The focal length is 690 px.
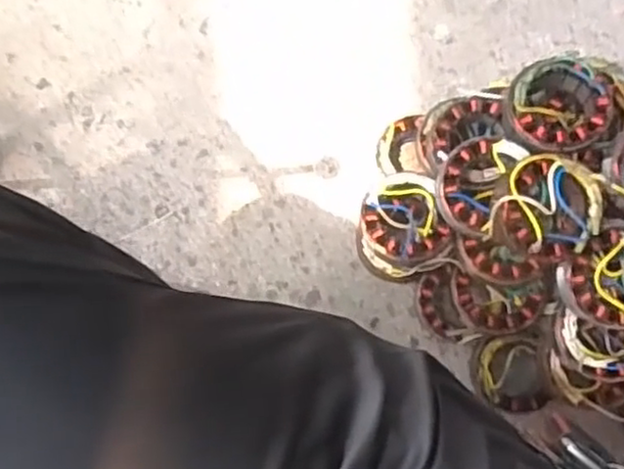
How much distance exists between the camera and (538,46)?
2.589ft

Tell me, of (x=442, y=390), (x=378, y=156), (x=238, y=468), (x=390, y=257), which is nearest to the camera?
(x=238, y=468)

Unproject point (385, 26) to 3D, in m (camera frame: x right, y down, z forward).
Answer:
(0.081, -0.234, 0.801)

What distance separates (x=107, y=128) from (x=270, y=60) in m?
0.20

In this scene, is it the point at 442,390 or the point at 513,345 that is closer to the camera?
the point at 442,390

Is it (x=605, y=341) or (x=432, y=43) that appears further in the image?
(x=432, y=43)

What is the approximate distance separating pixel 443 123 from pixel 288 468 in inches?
17.23

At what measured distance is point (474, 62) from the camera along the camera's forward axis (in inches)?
31.26

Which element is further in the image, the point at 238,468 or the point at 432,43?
the point at 432,43

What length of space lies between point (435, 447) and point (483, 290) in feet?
1.27

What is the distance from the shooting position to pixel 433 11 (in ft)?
2.63

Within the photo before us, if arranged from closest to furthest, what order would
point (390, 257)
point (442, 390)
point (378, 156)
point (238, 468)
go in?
point (238, 468), point (442, 390), point (390, 257), point (378, 156)

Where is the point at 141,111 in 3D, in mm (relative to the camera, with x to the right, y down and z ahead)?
(-200, -143, 792)

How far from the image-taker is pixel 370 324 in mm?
750

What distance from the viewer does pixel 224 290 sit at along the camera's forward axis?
75.9 cm

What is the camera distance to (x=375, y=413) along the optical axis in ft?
1.13

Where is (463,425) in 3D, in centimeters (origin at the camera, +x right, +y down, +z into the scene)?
(8.2, 10.5, 38.0)

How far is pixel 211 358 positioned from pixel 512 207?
13.46 inches

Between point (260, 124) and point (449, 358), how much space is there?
1.086 feet

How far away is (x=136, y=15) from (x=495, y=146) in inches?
17.75

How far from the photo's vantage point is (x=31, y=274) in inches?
11.51

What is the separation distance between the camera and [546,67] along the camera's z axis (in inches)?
25.03

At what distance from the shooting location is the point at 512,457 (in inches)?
15.19
